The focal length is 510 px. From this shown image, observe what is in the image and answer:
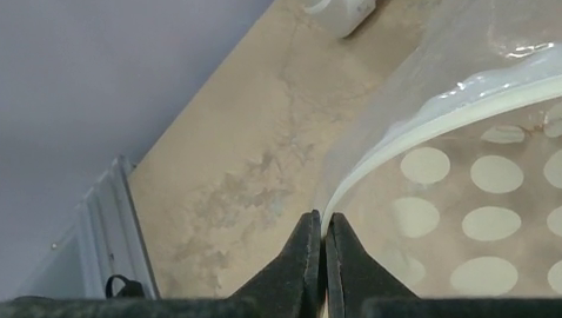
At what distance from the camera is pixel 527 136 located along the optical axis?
1.051 ft

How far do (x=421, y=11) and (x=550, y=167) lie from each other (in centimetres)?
17.9

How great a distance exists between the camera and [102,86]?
0.603 meters

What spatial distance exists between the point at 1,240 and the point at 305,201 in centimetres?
45.0

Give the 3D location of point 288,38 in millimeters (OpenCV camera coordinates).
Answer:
(9, -127, 535)

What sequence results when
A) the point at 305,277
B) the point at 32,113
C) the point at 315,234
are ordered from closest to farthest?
1. the point at 305,277
2. the point at 315,234
3. the point at 32,113

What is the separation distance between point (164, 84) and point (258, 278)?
0.562 metres

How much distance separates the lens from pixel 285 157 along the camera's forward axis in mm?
461

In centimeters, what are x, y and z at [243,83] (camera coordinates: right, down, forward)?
(-3.9, -8.3, 55.9)

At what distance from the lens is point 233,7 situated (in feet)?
1.971

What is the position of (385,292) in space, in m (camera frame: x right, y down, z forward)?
(0.018, 0.022, 0.085)

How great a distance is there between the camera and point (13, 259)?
69.4 cm

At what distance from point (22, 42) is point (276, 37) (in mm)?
261

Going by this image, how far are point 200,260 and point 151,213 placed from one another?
0.397ft

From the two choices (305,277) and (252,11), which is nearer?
(305,277)

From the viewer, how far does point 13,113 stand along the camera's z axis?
586 mm

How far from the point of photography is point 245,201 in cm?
47.4

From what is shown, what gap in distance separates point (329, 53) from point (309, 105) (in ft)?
0.180

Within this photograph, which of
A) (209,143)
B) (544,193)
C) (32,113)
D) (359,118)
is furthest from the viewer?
(32,113)

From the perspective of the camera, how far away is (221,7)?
0.596 metres

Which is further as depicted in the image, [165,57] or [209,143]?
[165,57]

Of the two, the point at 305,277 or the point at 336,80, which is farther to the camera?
the point at 336,80

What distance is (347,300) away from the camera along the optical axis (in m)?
0.083
